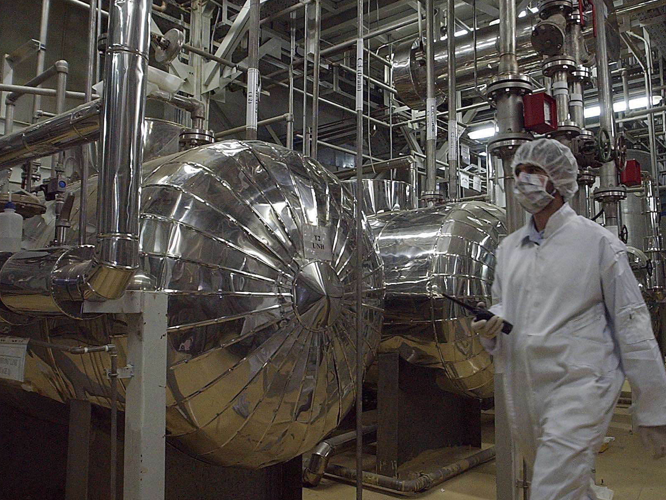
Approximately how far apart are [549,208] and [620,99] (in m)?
6.87

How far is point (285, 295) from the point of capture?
186cm

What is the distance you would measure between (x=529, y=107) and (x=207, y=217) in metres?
1.23

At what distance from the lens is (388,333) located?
3155 mm

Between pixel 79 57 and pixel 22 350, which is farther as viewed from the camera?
pixel 79 57

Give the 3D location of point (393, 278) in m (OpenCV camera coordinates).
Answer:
(0.32, 0.16, 3.15)

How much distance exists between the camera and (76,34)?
584 cm

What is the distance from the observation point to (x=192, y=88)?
5.29 meters

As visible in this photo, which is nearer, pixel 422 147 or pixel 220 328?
pixel 220 328

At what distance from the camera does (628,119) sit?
6.09 m

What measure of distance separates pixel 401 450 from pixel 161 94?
2.24 metres

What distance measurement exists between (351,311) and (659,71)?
270 inches

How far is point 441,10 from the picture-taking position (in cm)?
542

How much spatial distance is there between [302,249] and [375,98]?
248 inches

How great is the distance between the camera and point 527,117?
217 centimetres

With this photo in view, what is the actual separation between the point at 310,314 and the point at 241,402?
352 millimetres

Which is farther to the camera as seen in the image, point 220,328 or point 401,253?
point 401,253

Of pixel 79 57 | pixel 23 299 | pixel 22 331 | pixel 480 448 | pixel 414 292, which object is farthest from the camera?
pixel 79 57

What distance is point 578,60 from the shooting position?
2.58 meters

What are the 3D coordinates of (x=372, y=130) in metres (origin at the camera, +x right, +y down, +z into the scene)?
(0.43, -1.30, 6.48)

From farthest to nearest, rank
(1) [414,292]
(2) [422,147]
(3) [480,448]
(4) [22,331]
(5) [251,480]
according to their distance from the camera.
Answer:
1. (2) [422,147]
2. (3) [480,448]
3. (1) [414,292]
4. (5) [251,480]
5. (4) [22,331]

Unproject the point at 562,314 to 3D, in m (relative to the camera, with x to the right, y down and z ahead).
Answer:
(0.64, 0.18, 1.65)

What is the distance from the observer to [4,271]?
1.70m
